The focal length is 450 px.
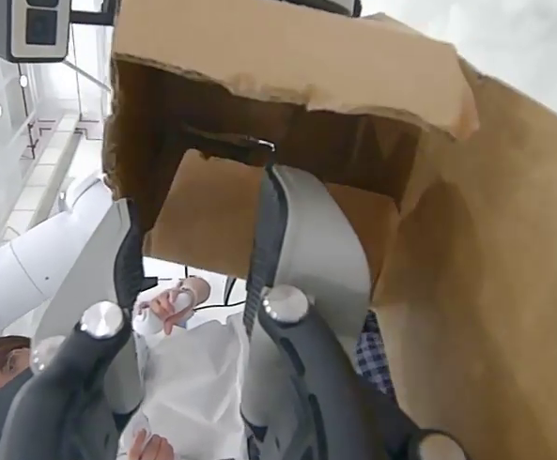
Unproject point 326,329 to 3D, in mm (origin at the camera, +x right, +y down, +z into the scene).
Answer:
(9, 18, 87)

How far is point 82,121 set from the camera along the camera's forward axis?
604.8cm

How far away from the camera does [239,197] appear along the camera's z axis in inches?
5.52

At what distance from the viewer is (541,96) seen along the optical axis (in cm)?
26.1

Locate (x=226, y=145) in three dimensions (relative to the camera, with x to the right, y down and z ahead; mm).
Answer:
(-18, -29, 151)

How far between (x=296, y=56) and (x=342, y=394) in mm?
66

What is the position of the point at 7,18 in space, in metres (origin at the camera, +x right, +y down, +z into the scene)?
(-0.122, -0.096, 0.179)

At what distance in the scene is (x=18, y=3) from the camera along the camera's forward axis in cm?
17.9

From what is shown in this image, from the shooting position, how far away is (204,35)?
9.2 cm

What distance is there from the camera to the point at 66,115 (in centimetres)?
596.3

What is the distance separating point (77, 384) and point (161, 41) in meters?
0.07

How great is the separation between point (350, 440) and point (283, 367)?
2.1 cm

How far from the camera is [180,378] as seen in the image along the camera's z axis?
99.4 cm

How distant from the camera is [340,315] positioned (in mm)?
99

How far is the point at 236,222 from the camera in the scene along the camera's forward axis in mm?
140

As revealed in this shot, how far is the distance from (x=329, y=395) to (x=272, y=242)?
0.04 meters

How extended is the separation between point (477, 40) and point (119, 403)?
0.32m
